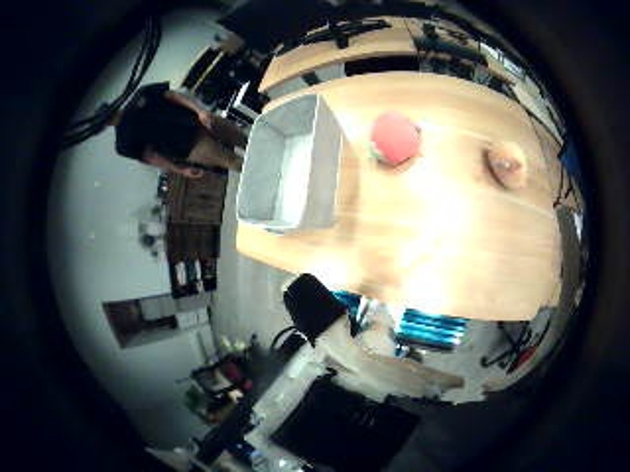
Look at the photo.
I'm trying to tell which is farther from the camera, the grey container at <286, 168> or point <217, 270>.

point <217, 270>

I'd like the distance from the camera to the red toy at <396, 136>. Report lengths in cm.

27.3

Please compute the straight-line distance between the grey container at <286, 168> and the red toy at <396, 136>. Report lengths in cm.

36.6

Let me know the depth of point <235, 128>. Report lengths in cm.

97.7

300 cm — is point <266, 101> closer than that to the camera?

Yes

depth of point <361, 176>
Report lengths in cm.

38.4

